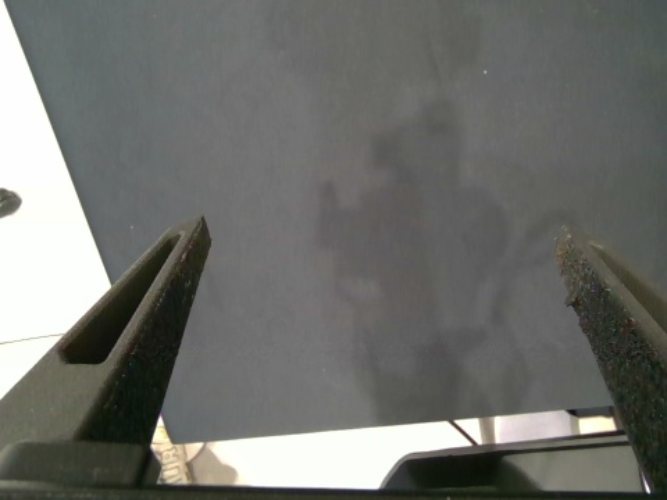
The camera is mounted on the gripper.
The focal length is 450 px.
Is the gap between the camera and the spot at pixel <213, 390> smaller than 0.28 m? Answer: No.
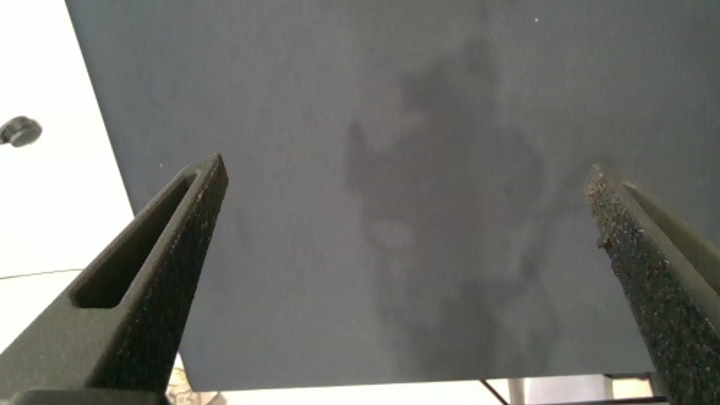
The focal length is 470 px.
Is the gap between the camera and the spot at pixel <697, 96> smaller than 0.5 m? Answer: Yes.
